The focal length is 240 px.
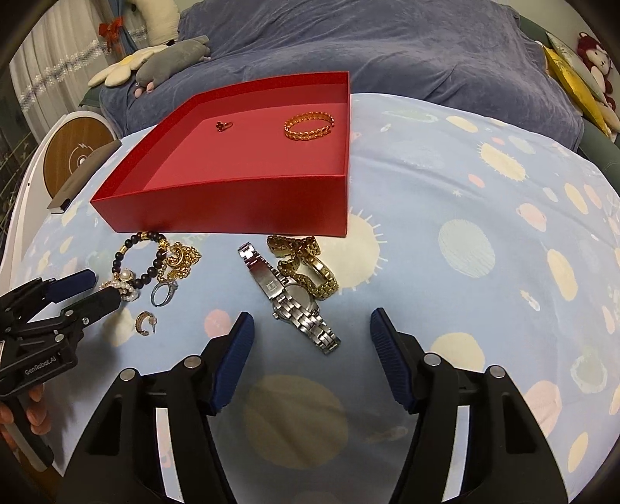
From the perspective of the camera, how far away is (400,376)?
74 mm

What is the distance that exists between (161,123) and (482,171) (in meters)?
0.38

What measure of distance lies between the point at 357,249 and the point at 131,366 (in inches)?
6.91

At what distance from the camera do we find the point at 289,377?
0.11m

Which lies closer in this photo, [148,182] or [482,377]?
[482,377]

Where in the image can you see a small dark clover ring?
(224, 125)

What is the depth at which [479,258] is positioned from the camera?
13.3 cm

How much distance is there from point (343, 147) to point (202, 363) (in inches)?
8.38

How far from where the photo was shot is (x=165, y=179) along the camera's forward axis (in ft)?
0.76

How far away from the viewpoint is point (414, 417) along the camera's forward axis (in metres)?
0.09

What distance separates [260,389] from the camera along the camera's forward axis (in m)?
0.11

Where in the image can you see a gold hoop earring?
(144, 322)

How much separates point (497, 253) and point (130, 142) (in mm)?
609

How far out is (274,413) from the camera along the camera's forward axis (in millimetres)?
98

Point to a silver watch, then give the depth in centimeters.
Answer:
[291,298], 13.0 centimeters

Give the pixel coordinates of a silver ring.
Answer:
[162,293]

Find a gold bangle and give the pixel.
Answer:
(309, 125)

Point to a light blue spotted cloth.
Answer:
[484, 232]

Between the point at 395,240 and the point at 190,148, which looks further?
the point at 190,148

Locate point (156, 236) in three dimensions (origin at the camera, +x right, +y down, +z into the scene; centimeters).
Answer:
(-13.3, -1.4, 17.6)

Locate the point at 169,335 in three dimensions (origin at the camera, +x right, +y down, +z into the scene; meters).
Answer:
(-0.091, 0.054, 0.128)

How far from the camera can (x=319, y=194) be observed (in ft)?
0.42
